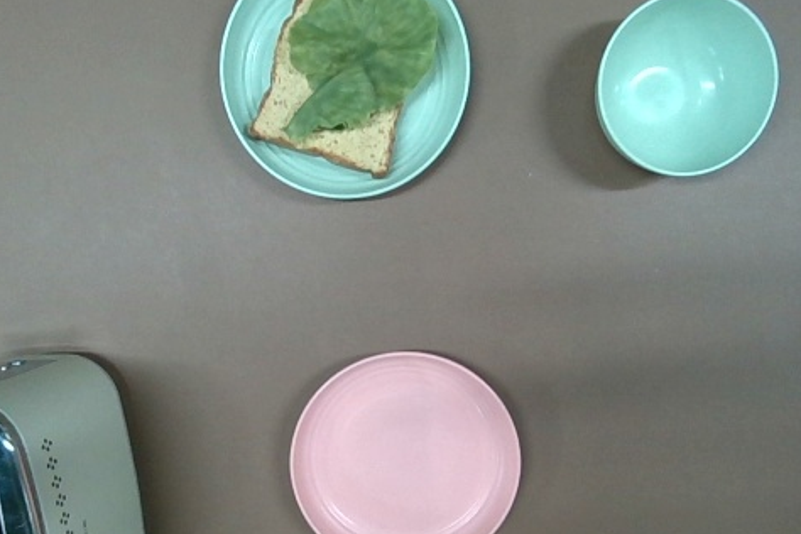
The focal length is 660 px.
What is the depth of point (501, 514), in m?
0.574
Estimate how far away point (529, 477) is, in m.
0.586
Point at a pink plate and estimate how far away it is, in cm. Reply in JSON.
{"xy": [404, 462], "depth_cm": 58.3}
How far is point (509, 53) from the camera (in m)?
0.534
